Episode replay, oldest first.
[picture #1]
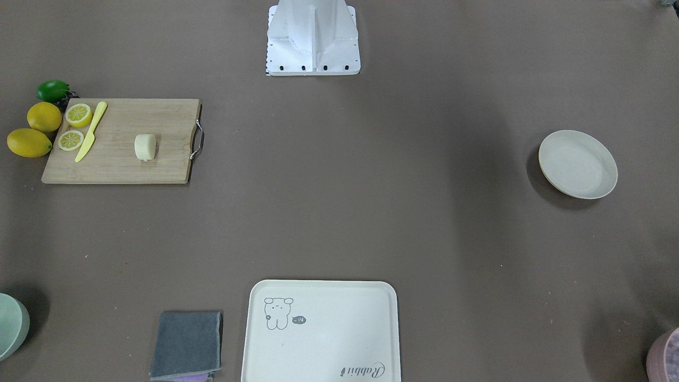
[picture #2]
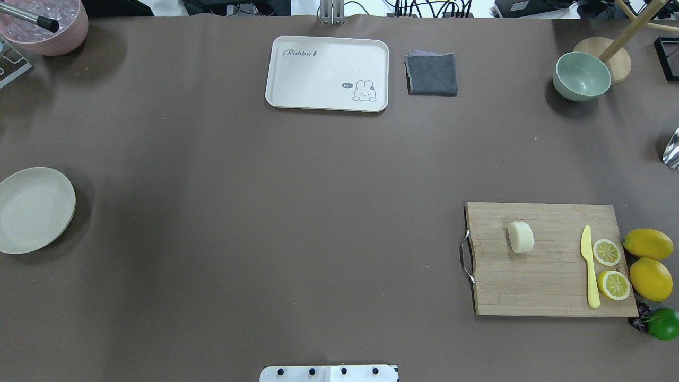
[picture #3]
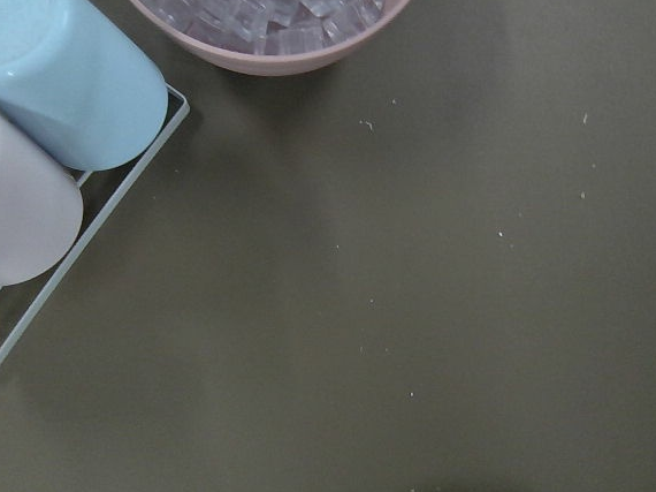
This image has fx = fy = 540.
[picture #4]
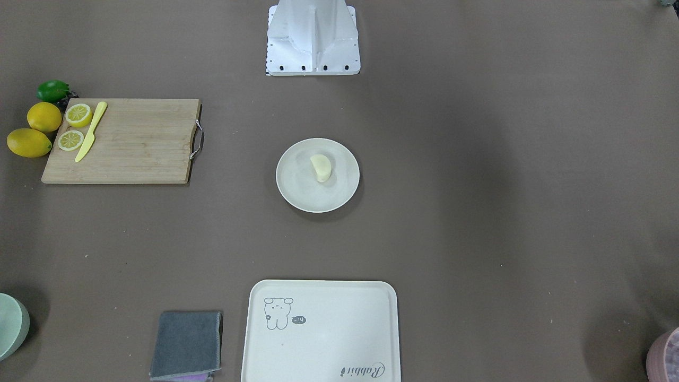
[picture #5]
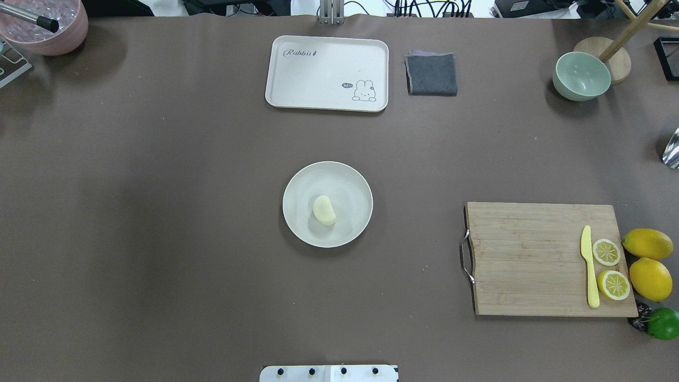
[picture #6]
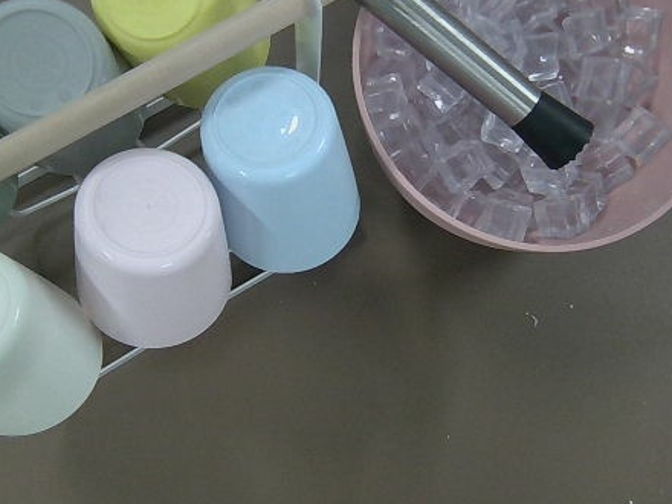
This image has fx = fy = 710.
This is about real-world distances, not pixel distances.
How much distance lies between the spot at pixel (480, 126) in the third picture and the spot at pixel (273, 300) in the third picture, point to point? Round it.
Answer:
Roughly 0.20m.
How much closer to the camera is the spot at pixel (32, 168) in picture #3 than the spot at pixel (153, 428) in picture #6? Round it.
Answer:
0.18m.
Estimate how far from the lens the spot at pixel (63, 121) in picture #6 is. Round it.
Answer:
Roughly 0.27m.
